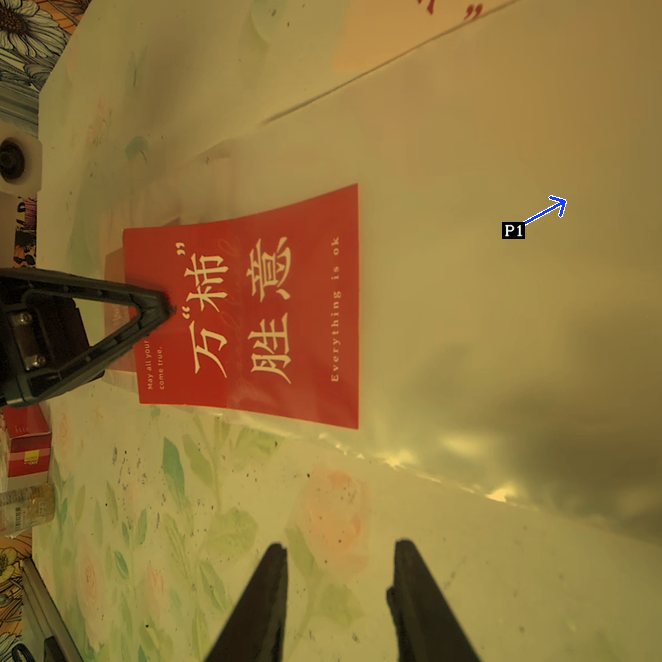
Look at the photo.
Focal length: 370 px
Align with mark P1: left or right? Right.
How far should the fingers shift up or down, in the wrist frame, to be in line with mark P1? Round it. Up 7 centimeters.
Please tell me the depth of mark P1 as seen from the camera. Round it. 11 centimeters.
